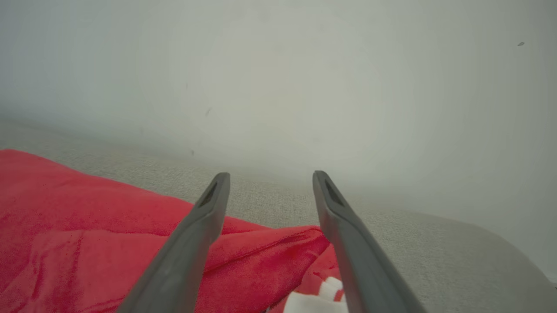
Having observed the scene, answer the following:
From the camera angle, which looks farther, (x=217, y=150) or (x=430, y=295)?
(x=217, y=150)

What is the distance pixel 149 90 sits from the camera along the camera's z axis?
0.320 metres

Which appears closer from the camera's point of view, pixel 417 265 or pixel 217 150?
pixel 417 265

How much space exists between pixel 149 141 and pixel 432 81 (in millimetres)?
453

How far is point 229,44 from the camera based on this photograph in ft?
0.902

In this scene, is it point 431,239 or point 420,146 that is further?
point 420,146

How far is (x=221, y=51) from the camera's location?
280 millimetres

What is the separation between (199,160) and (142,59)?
0.174 m

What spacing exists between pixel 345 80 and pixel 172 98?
0.259 metres

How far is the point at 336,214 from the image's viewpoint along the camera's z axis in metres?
0.083

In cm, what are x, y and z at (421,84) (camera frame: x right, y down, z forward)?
(19.2, -12.0, 28.2)

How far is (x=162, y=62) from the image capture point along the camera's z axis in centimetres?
29.5

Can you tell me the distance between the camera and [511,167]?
34.1cm

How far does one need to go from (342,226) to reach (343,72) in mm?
265

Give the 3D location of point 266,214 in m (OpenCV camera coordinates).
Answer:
(-0.012, 0.041, 0.208)

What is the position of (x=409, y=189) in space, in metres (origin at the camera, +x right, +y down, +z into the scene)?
(0.241, 0.031, 0.390)

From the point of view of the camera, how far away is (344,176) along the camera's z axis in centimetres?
38.5

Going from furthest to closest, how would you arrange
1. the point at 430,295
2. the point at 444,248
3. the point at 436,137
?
the point at 436,137 > the point at 444,248 > the point at 430,295

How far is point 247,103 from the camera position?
321mm

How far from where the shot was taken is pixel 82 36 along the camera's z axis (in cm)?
27.8

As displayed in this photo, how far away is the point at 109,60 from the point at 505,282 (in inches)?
21.82

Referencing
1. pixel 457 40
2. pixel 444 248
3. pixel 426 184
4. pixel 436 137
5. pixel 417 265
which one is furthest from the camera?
pixel 426 184

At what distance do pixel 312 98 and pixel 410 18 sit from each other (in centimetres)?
14.4
